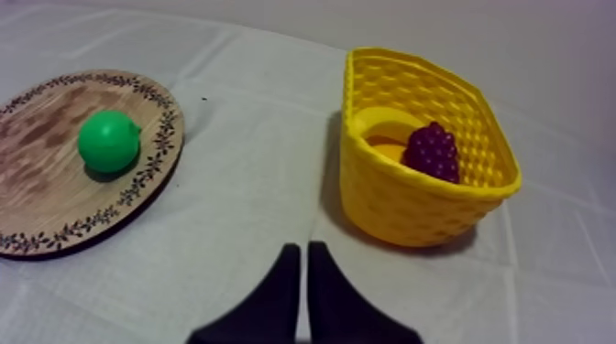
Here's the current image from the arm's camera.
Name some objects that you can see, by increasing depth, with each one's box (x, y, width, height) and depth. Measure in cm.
round wooden plate: [0, 70, 184, 187]; 27.3 cm
green ball-shaped fruit: [78, 111, 62, 62]; 28.5 cm
purple grape bunch: [402, 122, 57, 62]; 38.3 cm
yellow basket: [340, 48, 182, 199]; 44.0 cm

